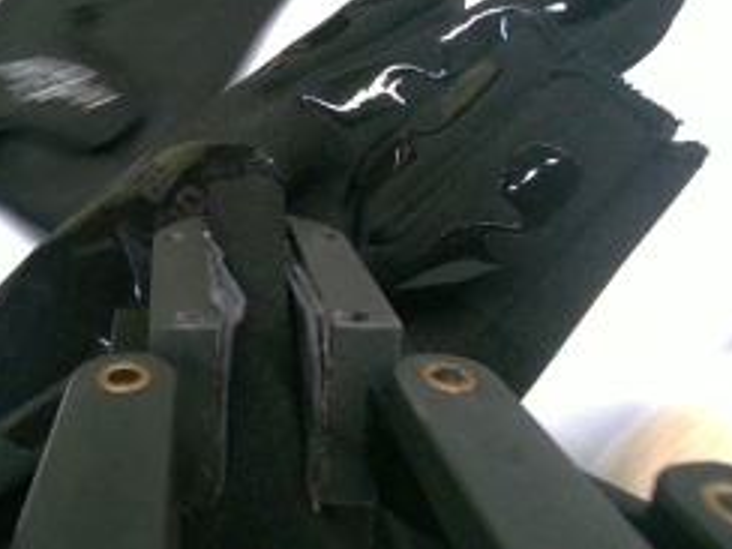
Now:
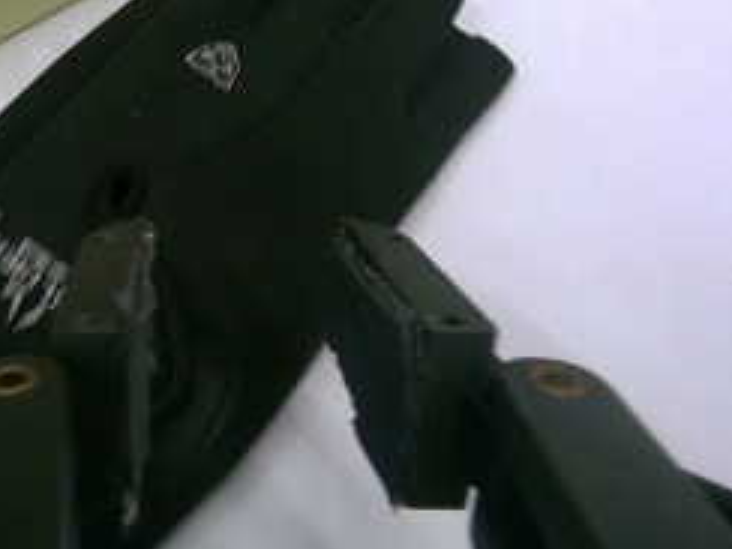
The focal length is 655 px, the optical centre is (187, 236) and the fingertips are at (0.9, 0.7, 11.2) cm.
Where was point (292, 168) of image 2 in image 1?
out of view
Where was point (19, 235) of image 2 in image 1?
[32, 53]
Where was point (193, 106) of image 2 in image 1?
out of view
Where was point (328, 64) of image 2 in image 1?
out of view
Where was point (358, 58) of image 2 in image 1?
out of view
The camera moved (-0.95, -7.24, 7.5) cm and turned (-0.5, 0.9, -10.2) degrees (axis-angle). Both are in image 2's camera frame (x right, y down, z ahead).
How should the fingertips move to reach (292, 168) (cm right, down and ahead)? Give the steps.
Same point in image 1: out of view, so can't triangulate
Estimated depth: about 16.4 cm
Right of the camera = (x - centre x) * depth / focal length = (292 - 187) * 16.4 / 655 = 2.6 cm
Down from the camera = (y - centre y) * depth / focal length = (168 - 236) * 16.4 / 655 = -1.7 cm
From the fingertips = (right, down, depth) - fingertips = (2.6, -1.7, 16.4) - (0.9, 0.7, 11.2) = (1.7, -2.4, 5.2) cm
Between the fingers? no
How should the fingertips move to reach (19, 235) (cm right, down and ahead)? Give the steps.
Same point in image 1: (32, 53)
Lens distortion: small
Corrected for the turn = (32, 53) rotated by (0.5, -0.9, 10.2) degrees = (56, 21)
Parallax in y = 21 - 235 = -214 px
Pixels from centre = 21 - 236 = -215 px
Depth = (focal length * move down - pixels from centre * move ahead) / parallax = (655 * (-7.24) - (-215) * 7.5) / (-214) = (-4742.2 - (-1612.5)) / (-214) = -3129.7 / (-214) = 14.6 cm
Right of the camera = (x - centre x) * depth / focal length = (19 - 187) * 14.6 / 655 = -3.7 cm
Down from the camera = (y - centre y) * depth / focal length = (235 - 236) * 14.6 / 655 = 0.0 cm
From the fingertips = (right, down, depth) - fingertips = (-3.7, 0.0, 14.6) - (0.9, 0.7, 11.2) = (-4.6, -0.7, 3.4) cm
Between the fingers? no
